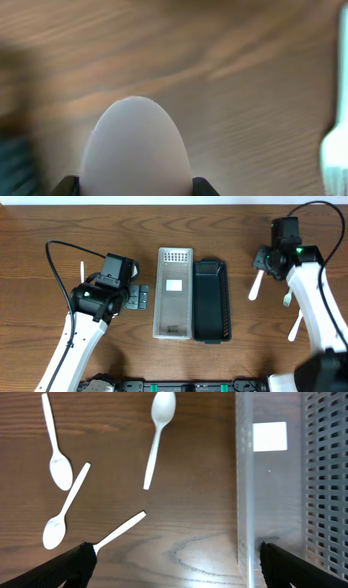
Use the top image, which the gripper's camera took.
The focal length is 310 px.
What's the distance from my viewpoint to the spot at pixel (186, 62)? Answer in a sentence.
Measured from the camera, the spot at pixel (186, 62) is 27.2 centimetres away.

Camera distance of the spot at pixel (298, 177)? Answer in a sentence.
From the viewpoint of this photo, the spot at pixel (298, 177) is 27.8 centimetres away.

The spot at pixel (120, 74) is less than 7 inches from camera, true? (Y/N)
N

